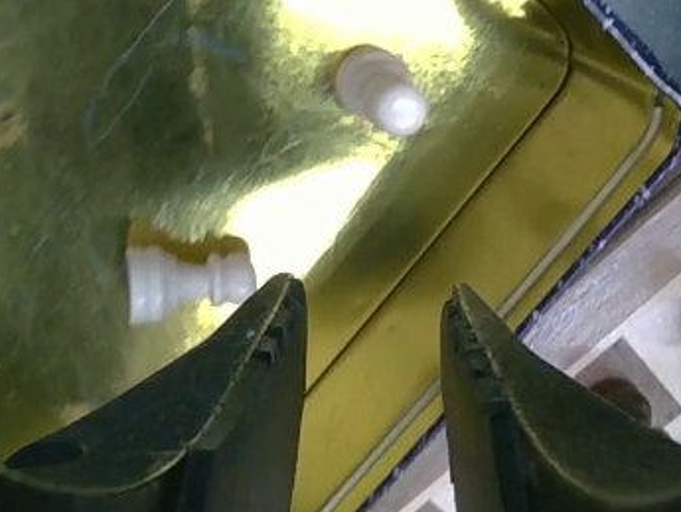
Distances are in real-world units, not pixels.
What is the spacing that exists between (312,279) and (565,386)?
111 millimetres

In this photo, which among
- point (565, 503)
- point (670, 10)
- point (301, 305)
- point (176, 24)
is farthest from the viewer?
point (670, 10)

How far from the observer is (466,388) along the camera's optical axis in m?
0.104

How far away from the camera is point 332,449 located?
188 millimetres

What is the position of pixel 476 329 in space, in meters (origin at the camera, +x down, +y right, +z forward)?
(0.010, 0.018, 0.114)

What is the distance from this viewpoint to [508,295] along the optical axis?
0.165 metres

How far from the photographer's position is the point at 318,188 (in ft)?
0.632

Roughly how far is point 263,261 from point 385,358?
0.116ft

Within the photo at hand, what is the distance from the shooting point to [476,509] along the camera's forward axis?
9.7cm

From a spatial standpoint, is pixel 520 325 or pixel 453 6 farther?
pixel 453 6

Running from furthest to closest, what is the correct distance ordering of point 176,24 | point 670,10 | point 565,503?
point 670,10
point 176,24
point 565,503

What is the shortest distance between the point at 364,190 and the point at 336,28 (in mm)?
37

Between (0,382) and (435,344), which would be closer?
(435,344)

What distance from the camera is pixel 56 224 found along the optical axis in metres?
0.186

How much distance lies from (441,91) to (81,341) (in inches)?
3.87

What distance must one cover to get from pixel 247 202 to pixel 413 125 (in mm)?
47

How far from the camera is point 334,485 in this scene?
17.7 centimetres

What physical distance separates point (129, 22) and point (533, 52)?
8.8cm

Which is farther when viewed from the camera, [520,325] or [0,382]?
[0,382]

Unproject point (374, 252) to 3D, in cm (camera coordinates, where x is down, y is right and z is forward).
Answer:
(-0.1, 0.8, 20.1)

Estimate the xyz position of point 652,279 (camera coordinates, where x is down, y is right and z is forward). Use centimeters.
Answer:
(0.5, 7.1, 19.2)

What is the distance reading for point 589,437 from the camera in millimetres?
79

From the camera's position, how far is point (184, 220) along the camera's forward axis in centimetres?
19.0
